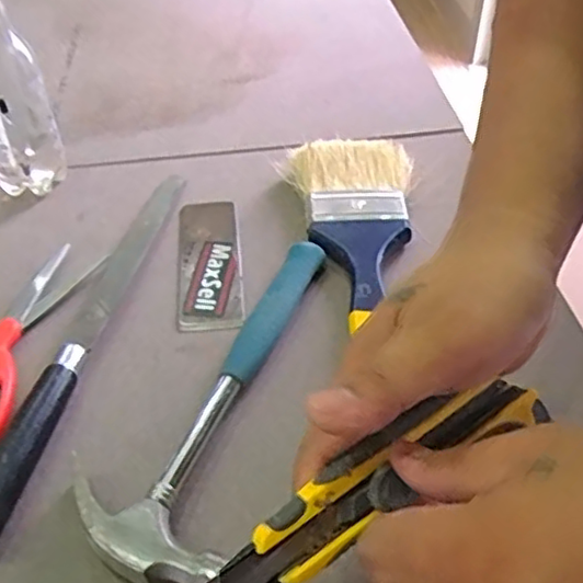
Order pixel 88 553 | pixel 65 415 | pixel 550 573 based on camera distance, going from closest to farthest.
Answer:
1. pixel 550 573
2. pixel 88 553
3. pixel 65 415

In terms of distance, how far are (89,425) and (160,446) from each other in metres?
0.044

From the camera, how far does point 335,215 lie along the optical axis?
1.617 ft

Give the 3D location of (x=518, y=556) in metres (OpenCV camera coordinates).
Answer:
(0.065, 0.076, 0.200)

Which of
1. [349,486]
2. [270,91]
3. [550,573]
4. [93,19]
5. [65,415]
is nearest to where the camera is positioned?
[550,573]

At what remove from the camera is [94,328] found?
427 millimetres

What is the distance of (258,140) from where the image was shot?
1.951 feet

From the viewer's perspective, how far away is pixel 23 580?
0.322 meters

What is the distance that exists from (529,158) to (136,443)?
0.813 feet

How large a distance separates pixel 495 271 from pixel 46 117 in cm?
37.6

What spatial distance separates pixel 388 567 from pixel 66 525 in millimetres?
184

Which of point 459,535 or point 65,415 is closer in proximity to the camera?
point 459,535

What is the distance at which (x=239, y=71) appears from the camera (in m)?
0.687

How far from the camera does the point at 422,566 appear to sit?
220 mm

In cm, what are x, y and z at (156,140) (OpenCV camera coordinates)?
(-11.8, -13.1, 59.9)

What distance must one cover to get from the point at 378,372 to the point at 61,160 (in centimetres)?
39.3

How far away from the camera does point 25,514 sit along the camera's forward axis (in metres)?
0.345

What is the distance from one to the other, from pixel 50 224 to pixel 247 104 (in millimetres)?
221

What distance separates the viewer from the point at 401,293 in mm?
270

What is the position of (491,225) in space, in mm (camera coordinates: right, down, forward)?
(81, -27, 284)

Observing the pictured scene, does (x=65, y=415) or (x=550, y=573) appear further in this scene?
(x=65, y=415)

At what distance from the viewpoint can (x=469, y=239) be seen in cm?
28.0

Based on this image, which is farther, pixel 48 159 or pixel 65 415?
pixel 48 159
